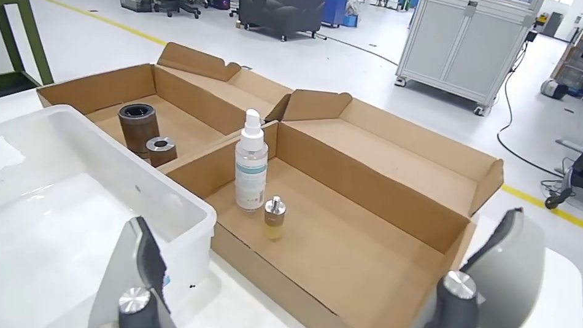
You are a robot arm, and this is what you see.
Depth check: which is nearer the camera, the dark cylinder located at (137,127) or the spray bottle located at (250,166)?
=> spray bottle
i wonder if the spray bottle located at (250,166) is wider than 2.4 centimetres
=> yes
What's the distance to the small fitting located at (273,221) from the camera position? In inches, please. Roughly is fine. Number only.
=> 14
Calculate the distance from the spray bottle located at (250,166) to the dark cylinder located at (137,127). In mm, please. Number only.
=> 202
